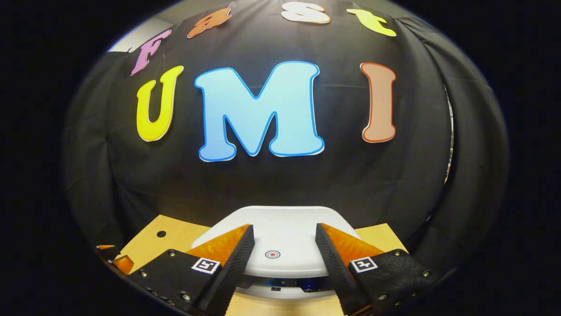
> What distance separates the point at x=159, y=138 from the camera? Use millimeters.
It's roughly 401 millimeters from the lens.
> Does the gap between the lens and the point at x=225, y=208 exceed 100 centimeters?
no
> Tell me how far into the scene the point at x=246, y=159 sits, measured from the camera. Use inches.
16.2 inches or so.
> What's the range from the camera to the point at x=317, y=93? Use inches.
It's 14.1 inches away.
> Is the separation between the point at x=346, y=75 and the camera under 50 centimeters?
yes
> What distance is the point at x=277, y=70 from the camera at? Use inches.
About 13.4 inches.
